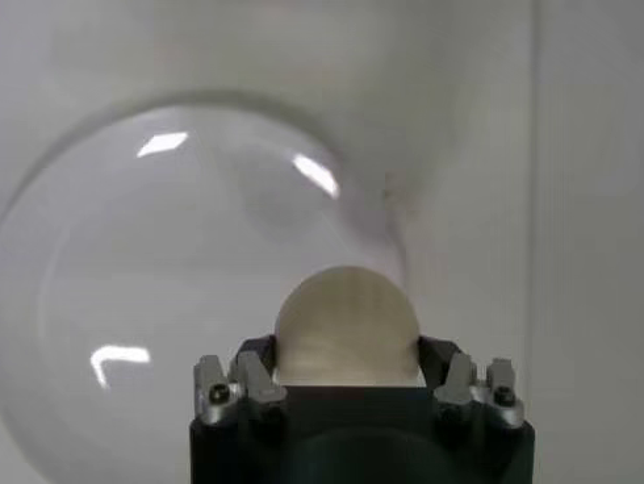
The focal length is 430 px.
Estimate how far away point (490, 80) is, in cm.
40.1
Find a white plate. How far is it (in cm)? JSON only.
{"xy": [195, 207], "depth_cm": 34.3}
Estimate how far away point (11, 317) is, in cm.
30.6
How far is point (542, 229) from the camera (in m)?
0.409
